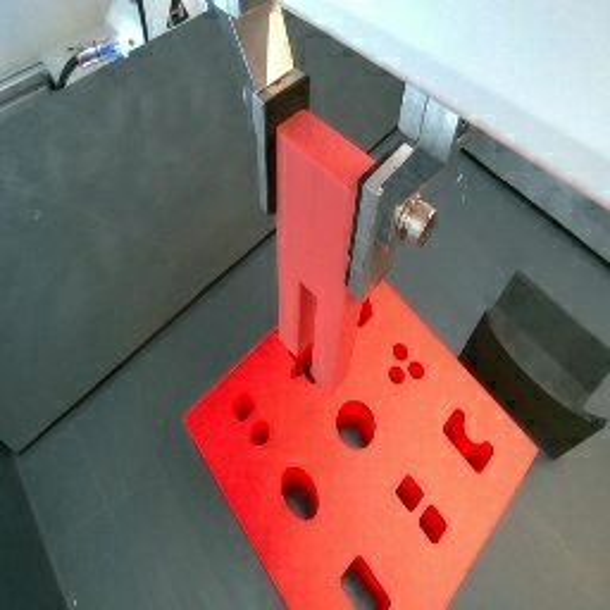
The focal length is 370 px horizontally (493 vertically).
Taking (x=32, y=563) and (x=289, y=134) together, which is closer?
(x=289, y=134)

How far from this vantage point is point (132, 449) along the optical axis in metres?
0.377

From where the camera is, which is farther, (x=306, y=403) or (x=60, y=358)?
(x=60, y=358)

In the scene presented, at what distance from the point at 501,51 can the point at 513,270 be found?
1.563ft

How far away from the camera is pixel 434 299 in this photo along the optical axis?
0.456 meters

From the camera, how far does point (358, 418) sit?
36.1cm

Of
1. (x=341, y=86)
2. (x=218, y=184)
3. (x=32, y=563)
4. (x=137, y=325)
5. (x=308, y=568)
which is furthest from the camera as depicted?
(x=341, y=86)

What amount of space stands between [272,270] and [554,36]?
417 millimetres

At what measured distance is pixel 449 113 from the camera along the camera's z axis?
0.299 ft

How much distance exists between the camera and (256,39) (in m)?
0.121

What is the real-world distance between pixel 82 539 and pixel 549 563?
16.88 inches

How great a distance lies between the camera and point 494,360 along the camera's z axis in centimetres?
37.8

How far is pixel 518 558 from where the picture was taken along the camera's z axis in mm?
338

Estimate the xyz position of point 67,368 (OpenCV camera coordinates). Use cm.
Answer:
(-23.8, 4.7, 38.3)

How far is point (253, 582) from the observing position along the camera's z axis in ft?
1.080

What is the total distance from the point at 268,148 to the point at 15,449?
1.265 ft

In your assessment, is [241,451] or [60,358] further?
[60,358]

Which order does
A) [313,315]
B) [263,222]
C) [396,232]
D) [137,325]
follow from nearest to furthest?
[396,232], [313,315], [137,325], [263,222]

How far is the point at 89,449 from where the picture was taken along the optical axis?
0.376 meters

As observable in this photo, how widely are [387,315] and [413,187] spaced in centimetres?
29.1

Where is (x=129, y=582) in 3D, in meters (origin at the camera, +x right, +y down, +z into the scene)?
(-0.149, 0.183, 0.328)

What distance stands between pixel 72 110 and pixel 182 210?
4.99 inches

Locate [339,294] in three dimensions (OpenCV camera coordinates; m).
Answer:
(0.016, -0.004, 0.147)
